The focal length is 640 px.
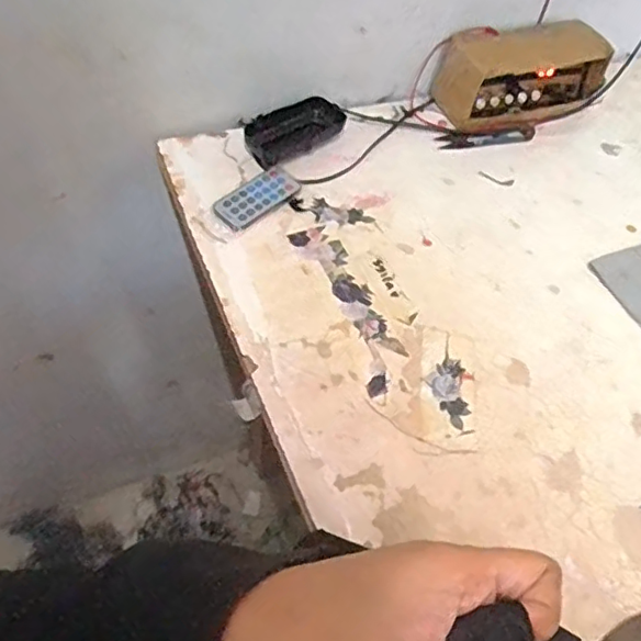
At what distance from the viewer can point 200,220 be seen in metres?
0.58

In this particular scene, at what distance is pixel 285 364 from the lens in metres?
0.51

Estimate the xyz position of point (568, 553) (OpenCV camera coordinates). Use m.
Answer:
(0.170, 0.160, 0.436)

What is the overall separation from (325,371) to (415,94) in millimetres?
369

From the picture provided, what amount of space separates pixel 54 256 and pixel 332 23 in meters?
0.38

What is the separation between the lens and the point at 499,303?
1.839ft

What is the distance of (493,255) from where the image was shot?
23.33 inches

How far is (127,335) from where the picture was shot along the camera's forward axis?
0.88m

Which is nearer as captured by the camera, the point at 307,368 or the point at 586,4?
the point at 307,368

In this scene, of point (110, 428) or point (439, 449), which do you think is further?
point (110, 428)

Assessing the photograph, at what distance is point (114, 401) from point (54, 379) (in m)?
0.11

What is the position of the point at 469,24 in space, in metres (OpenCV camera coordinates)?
(0.157, -0.313, 0.673)

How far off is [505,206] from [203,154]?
30.3 cm

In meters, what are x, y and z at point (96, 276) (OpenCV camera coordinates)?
(-0.268, -0.053, 0.760)

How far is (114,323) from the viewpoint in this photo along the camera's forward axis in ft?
2.78

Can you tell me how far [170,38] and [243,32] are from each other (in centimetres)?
6.9

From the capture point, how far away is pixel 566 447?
48.5 cm

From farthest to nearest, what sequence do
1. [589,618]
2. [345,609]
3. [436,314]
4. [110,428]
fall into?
[110,428]
[436,314]
[589,618]
[345,609]

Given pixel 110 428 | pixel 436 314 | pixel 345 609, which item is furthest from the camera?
pixel 110 428

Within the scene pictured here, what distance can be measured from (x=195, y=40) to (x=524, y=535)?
49.6 centimetres

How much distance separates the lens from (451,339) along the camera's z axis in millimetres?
536

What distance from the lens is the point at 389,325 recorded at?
0.54 metres

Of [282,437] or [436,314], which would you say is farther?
[436,314]
